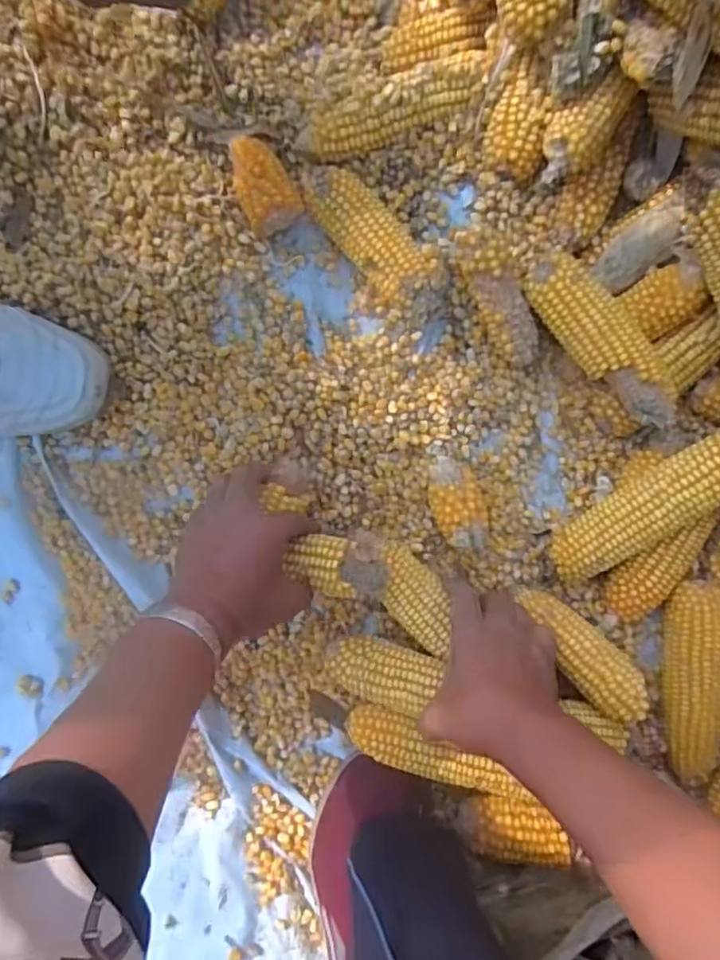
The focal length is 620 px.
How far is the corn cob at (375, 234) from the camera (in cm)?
49.4
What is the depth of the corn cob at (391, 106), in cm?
49.1
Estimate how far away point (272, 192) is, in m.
0.478
